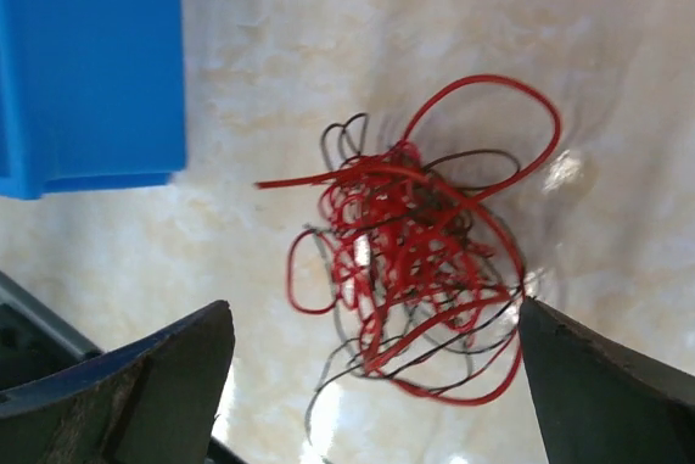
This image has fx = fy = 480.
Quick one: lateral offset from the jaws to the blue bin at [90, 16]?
left by 16.7 cm
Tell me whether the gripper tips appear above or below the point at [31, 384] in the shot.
above
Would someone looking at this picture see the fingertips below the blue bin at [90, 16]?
yep
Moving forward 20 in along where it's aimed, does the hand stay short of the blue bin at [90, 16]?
nope
